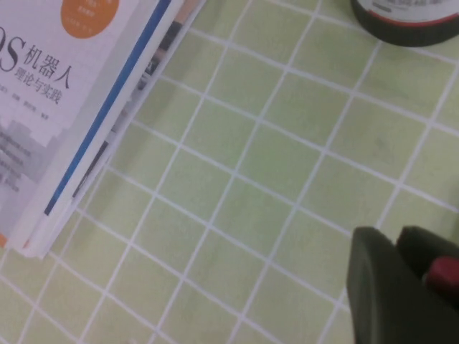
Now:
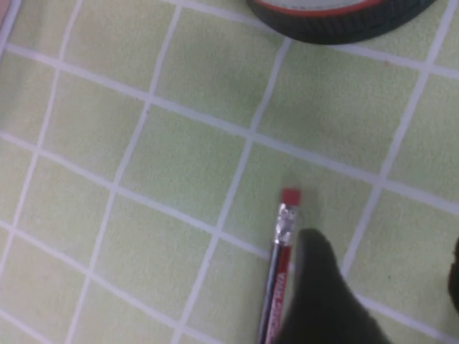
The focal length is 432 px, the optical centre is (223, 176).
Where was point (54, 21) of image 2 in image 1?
[226, 18]
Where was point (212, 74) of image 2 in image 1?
[330, 57]
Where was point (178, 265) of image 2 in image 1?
[294, 167]
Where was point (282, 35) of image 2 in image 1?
[377, 38]
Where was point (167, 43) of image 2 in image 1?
[303, 37]
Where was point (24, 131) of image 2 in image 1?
[195, 83]
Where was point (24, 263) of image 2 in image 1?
[185, 164]
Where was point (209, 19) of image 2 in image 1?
[332, 25]
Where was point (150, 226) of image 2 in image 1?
[278, 143]
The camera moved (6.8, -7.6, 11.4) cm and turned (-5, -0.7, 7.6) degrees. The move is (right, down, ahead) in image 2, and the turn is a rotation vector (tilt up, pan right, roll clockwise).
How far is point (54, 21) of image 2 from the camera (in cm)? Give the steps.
Same point in image 1: (226, 18)
Lens distortion: small
With the camera's turn undone = (226, 18) rotated by (5, 0.7, -7.6) degrees = (207, -25)
Shift in x = 207 - 54 = 153 px
Pixels from centre = 207 - 223 = -16 px
Depth = (focal length * move right - pixels from centre * move ahead) / shift = (432 * 6.8 - (-16) * 11.4) / 153 = (2937.6 - (-182.4)) / 153 = 3120 / 153 = 20.4 cm
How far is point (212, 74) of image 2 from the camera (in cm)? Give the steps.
Same point in image 1: (330, 57)
Lens distortion: small
With the camera's turn undone = (330, 57) rotated by (5, 0.7, -7.6) degrees = (319, 1)
Shift in x = 319 - 212 = 107 px
Pixels from centre = 319 - 223 = 96 px
Depth = (focal length * move right - pixels from centre * move ahead) / shift = (432 * 6.8 - 96 * 11.4) / 107 = (2937.6 - 1094.4) / 107 = 1843.2 / 107 = 17.2 cm
